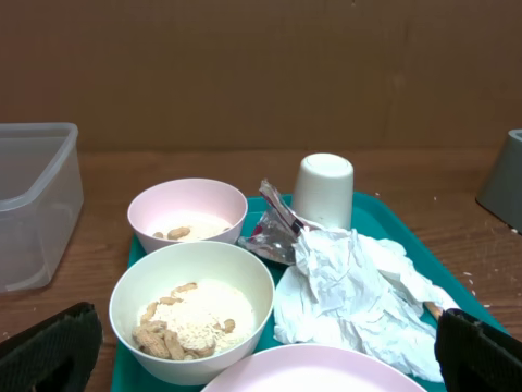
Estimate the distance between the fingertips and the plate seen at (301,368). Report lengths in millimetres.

178 mm

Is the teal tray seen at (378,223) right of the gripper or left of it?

right

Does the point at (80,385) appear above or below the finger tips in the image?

below

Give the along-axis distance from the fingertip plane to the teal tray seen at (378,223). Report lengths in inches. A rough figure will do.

12 in

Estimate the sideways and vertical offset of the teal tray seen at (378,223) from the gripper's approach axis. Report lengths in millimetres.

right 133 mm / down 146 mm

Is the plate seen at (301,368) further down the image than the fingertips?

yes

